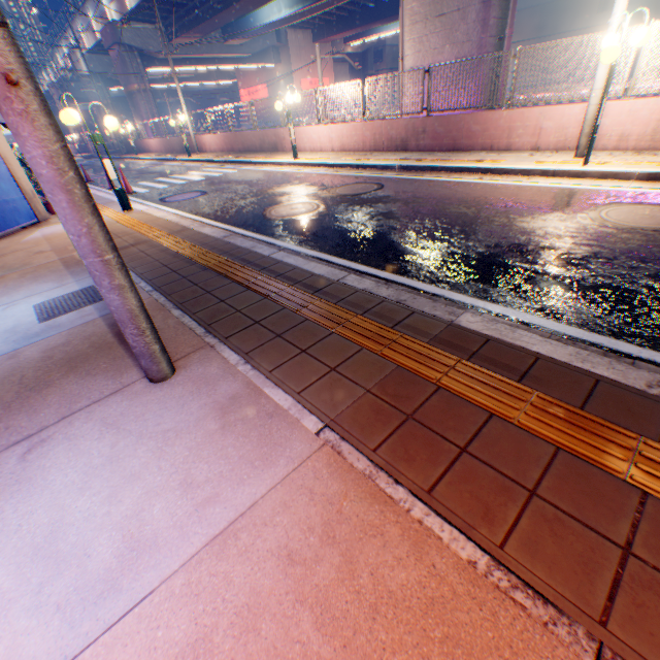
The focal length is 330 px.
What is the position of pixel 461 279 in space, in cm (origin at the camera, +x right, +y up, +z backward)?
(151, 58, -380)

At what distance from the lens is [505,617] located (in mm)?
1191

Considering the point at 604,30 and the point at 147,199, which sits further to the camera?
the point at 604,30

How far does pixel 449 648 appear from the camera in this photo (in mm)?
1142

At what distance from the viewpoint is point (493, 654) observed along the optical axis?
1.12 metres

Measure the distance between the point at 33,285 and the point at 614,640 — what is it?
6400mm

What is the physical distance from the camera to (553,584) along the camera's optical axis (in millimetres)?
1253

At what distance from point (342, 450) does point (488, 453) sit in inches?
30.2

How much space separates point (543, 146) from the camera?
8.54 meters

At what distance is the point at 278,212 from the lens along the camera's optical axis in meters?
7.34

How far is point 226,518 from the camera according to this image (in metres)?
1.60

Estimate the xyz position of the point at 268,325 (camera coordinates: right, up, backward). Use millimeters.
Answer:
(-564, 43, -3031)

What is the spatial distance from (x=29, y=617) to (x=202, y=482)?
2.55ft

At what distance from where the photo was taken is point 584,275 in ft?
11.7

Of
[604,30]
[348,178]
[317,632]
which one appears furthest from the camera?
[604,30]

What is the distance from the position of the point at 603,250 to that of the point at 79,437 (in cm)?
558

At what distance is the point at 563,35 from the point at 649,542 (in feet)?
186

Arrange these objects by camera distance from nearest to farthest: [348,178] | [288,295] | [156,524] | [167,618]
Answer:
[167,618] < [156,524] < [288,295] < [348,178]

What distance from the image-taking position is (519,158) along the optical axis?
27.7 feet

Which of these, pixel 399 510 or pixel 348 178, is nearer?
pixel 399 510

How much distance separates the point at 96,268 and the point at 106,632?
1786mm

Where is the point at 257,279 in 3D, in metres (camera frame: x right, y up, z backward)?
(-0.86, 0.59, -3.90)
